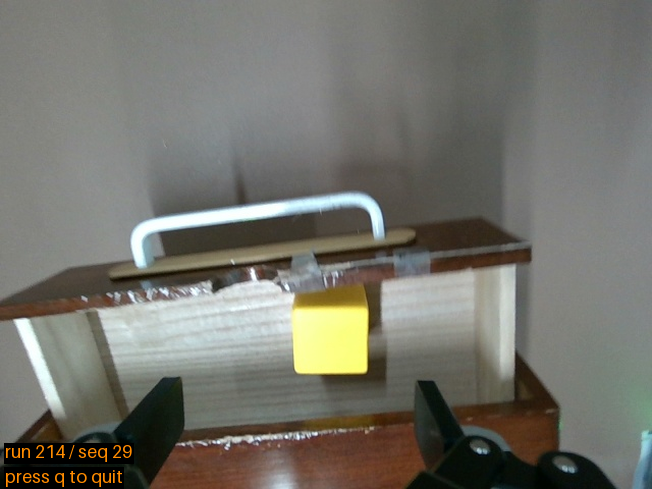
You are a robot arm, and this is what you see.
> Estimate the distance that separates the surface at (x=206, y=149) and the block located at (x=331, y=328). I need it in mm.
238
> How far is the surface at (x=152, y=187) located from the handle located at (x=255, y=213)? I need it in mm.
211
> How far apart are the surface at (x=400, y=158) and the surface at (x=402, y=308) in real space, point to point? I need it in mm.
162
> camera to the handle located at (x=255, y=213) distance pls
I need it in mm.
250
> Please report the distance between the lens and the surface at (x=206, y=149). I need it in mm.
394
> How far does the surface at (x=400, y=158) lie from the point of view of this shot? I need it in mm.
392
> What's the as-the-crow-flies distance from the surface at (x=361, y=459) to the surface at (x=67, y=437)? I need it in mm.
210
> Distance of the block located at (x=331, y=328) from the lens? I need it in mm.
257
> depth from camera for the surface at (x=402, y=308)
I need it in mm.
304
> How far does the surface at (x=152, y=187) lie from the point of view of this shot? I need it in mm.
407
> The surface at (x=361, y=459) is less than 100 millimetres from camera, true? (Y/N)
N.
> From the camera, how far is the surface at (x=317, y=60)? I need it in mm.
366
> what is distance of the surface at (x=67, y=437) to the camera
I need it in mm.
279
